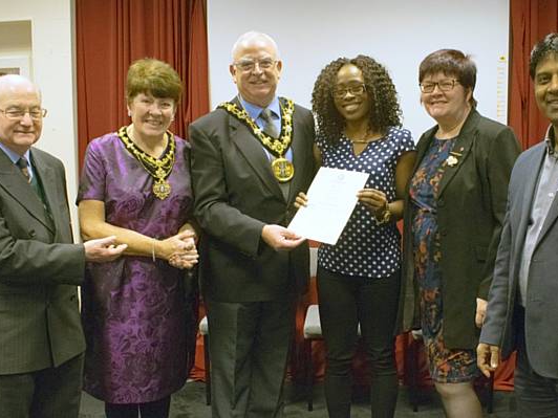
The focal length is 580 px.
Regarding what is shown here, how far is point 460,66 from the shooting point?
2.15 meters

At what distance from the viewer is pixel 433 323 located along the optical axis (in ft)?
7.24

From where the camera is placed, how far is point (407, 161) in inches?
93.5

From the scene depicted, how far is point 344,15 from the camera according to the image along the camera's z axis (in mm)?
3792

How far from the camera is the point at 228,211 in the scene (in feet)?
7.22

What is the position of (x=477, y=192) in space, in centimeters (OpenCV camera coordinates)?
(73, -6, 212)

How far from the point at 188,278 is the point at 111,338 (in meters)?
0.37

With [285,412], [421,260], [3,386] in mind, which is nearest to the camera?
[3,386]

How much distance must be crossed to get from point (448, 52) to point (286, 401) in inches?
93.3

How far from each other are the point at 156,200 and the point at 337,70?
0.90 metres

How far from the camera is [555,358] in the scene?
1.57 metres

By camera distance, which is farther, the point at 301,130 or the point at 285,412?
the point at 285,412

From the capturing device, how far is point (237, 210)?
2.24 metres

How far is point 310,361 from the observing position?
3.55m

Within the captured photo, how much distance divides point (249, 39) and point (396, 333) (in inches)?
51.7

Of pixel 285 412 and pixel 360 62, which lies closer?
pixel 360 62

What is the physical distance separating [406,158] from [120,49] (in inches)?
98.2

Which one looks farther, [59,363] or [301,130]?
[301,130]

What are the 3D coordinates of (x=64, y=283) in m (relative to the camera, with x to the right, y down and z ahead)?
(-0.70, 0.24, 1.93)

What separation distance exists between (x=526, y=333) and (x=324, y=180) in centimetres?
92

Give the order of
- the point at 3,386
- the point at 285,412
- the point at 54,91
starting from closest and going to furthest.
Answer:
the point at 3,386
the point at 285,412
the point at 54,91

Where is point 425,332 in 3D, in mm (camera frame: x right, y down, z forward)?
(574, 485, 2256)

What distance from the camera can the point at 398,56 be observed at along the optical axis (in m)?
3.76
